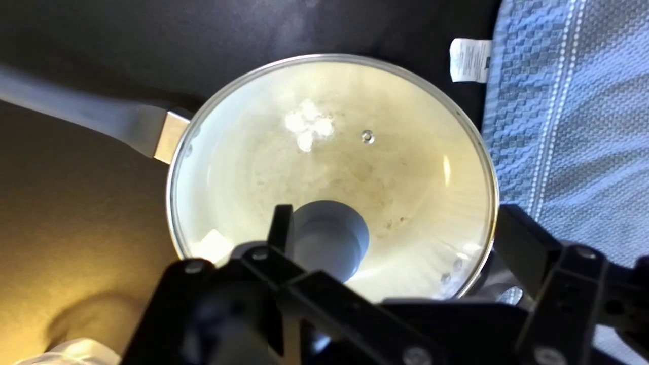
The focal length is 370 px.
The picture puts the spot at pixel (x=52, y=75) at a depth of 34.2 centimeters.
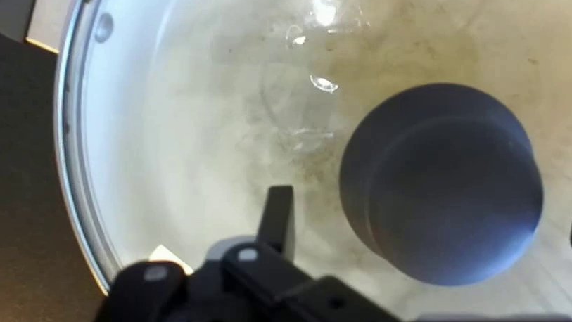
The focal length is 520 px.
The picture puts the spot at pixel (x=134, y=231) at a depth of 24.0 centimeters.
